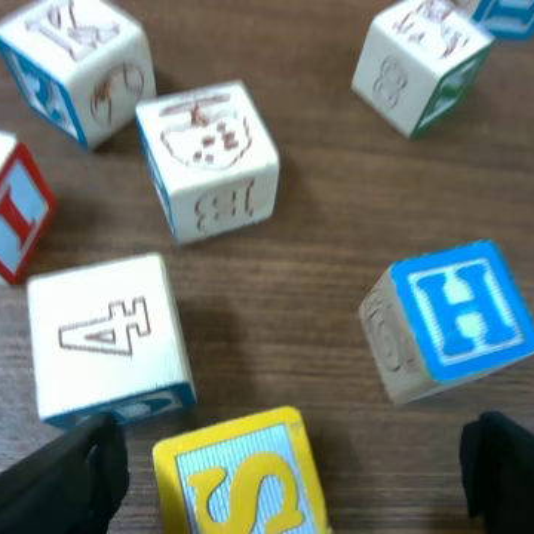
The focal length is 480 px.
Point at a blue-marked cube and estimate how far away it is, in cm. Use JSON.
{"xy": [447, 324], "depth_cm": 11.1}
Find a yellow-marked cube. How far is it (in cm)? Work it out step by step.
Position in the image: (236, 473)
Edge pixels: (159, 490), (315, 468)
Span in the image = √((315 − 159)² + (490 − 468)²) = 158 px
True span ≈ 3.0 cm
Distance = focal length × true span / span in the image = 480 × 3.0 / 158 = 9.1 cm
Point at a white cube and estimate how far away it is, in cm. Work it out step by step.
Position in the image: (209, 150)
Edge pixels: (193, 91), (232, 228)
Span in the image = √((232 − 193)² + (228 − 91)²) = 142 px
True span ≈ 3.9 cm
Distance = focal length × true span / span in the image = 480 × 3.9 / 142 = 13.2 cm
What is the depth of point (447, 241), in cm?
15.7
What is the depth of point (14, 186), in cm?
12.0
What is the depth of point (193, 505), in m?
0.088
